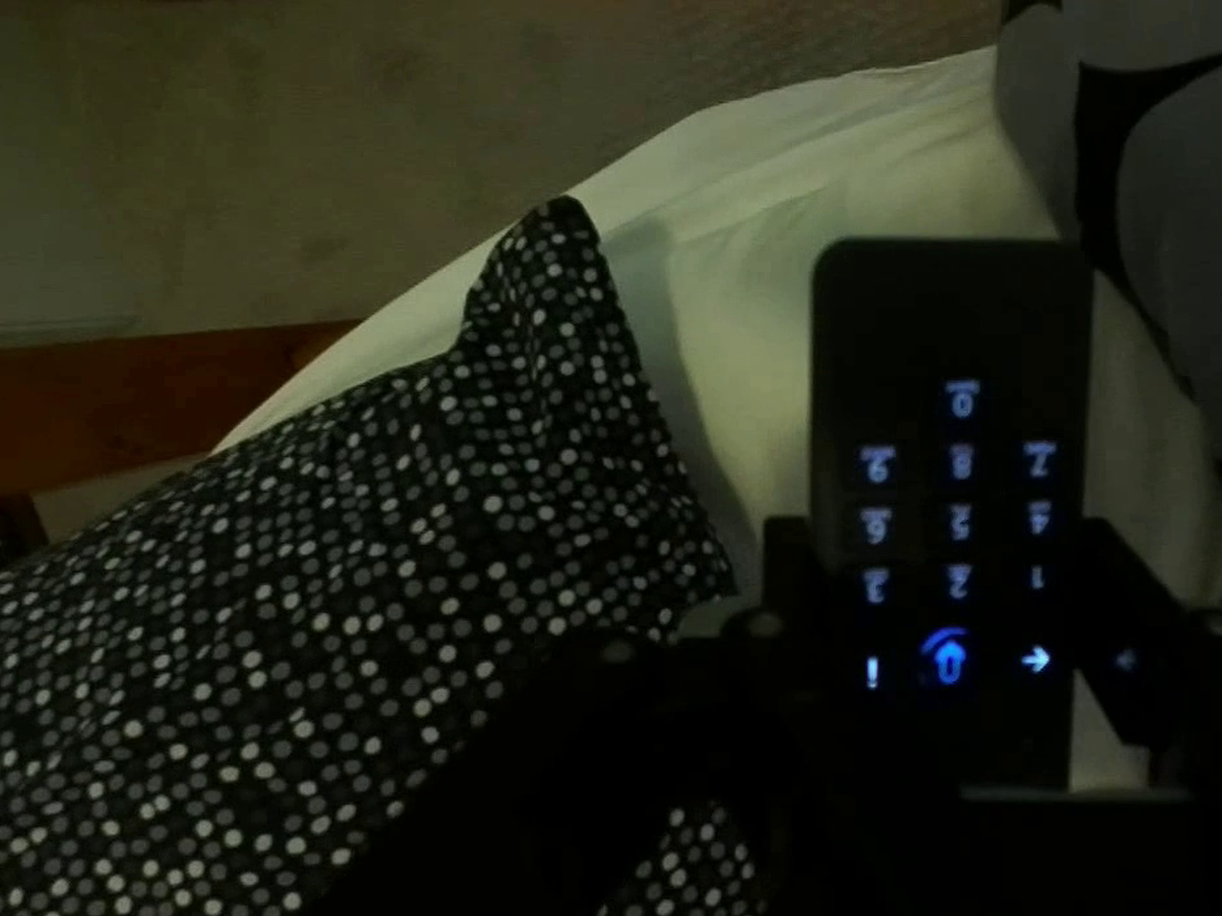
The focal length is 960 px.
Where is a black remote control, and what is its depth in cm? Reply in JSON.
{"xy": [950, 318], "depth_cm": 14.6}
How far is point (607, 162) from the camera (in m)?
1.146
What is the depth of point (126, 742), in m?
0.258
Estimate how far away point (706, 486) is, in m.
0.365
